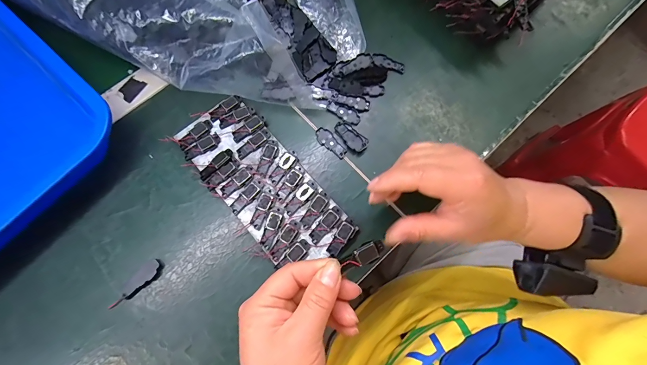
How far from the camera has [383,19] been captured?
358mm

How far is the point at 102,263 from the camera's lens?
0.944 feet

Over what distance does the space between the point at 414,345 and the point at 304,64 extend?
31.1 cm

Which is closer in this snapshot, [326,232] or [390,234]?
[390,234]

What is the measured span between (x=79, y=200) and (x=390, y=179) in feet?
1.012

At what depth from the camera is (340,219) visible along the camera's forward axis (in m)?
0.287

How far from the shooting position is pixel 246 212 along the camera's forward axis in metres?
0.294

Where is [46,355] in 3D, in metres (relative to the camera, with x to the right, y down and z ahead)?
(-0.235, 0.147, 0.260)

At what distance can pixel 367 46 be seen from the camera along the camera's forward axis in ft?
1.143

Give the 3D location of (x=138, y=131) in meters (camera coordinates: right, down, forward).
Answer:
(-0.197, -0.055, 0.327)

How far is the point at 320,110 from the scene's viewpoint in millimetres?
332

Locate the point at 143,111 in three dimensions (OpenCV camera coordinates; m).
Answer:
(-0.197, -0.078, 0.335)

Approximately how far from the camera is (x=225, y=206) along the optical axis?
30.0 centimetres

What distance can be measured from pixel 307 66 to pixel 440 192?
0.699 ft

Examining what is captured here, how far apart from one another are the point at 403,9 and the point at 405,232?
27.5 cm

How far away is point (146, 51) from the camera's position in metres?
0.309

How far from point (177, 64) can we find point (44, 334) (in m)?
0.274

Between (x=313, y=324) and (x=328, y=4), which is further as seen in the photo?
(x=328, y=4)

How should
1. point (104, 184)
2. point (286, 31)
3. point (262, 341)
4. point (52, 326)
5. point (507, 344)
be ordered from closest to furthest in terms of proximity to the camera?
1. point (262, 341)
2. point (507, 344)
3. point (52, 326)
4. point (104, 184)
5. point (286, 31)

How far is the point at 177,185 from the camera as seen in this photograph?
1.020 ft

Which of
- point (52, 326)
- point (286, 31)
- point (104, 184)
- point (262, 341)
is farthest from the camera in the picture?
point (286, 31)

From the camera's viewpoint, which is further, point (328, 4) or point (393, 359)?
point (328, 4)

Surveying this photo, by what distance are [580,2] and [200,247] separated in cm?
51.1
